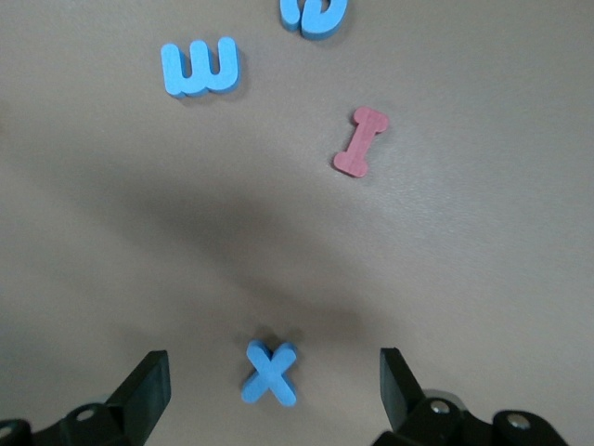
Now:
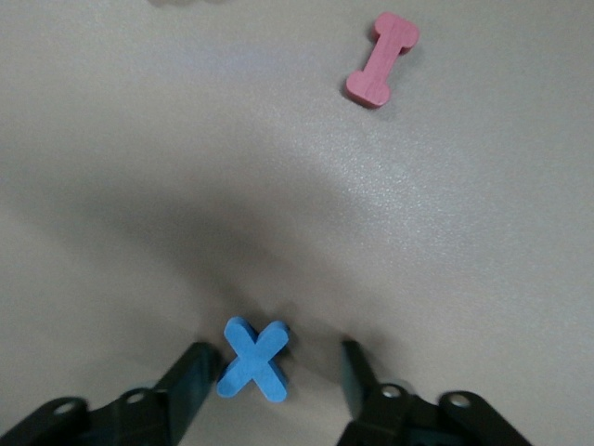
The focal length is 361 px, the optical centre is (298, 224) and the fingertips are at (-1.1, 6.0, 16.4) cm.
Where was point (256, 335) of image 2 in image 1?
[271, 354]
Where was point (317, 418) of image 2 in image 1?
[321, 418]
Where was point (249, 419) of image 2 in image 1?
[268, 420]
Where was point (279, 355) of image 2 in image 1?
[290, 369]
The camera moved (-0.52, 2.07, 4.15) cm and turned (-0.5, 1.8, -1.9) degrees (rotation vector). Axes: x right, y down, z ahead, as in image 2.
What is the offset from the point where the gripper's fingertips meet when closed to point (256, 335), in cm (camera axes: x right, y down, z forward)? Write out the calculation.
In image 1: (271, 354)
Lens distortion: small
Without the rotation = (271, 354) rotated by (0.5, -1.8, 1.9) degrees = (255, 350)
Disparity in y = 350 - 335 = 15 px
Pixels from centre = 350 - 224 = 126 px
Depth = (focal length * move down - pixels from centre * move ahead) / disparity = (361 * 2.07 - 126 * 4.15) / 15 = (747.27 - 522.9) / 15 = 224.37 / 15 = 15.0 cm
Right of the camera = (x - centre x) * depth / focal length = (256 - 298) * 15.0 / 361 = -1.7 cm
Down from the camera = (y - centre y) * depth / focal length = (335 - 224) * 15.0 / 361 = 4.6 cm
From the fingertips = (right, down, depth) - fingertips = (-1.7, 4.6, 15.0) - (-1.1, 6.0, 16.4) = (-0.6, -1.4, -1.4) cm
Between the fingers? maybe
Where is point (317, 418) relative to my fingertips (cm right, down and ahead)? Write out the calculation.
In image 1: (321, 418)
Lens distortion: small, but the point shifts too little to triangulate reliably
Estimated depth: about 15.1 cm
Right of the camera = (x - centre x) * depth / focal length = (317 - 298) * 15.1 / 361 = 0.8 cm
Down from the camera = (y - centre y) * depth / focal length = (418 - 224) * 15.1 / 361 = 8.1 cm
From the fingertips = (right, down, depth) - fingertips = (0.8, 8.1, 15.1) - (-1.1, 6.0, 16.4) = (1.9, 2.1, -1.3) cm
Between the fingers? no
